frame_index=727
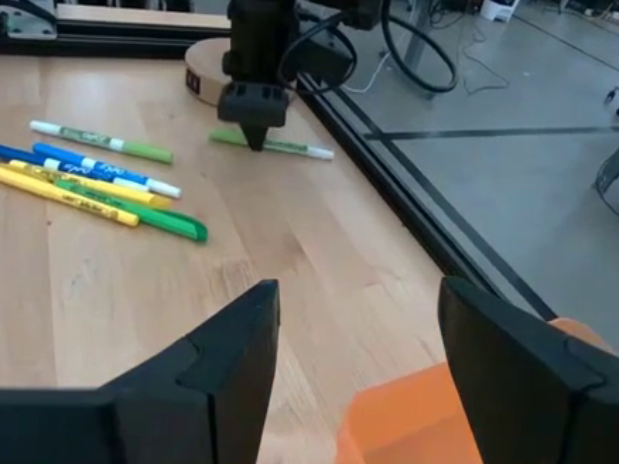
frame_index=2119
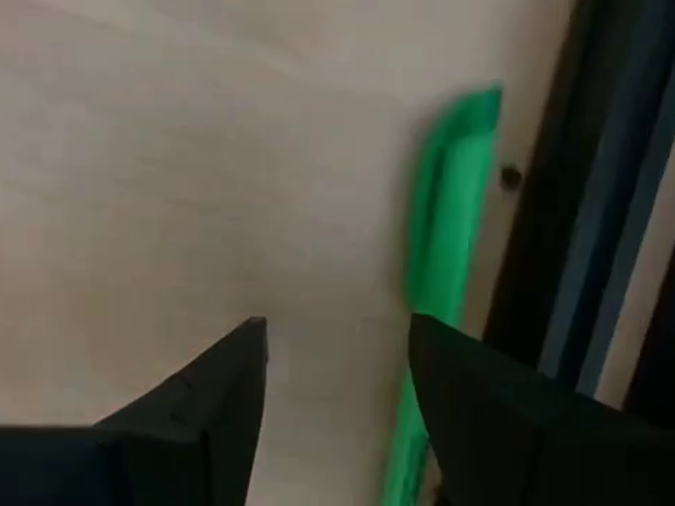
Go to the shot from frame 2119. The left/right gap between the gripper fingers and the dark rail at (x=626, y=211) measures 2.6 in to the right.
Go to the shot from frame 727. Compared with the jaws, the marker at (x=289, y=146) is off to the left.
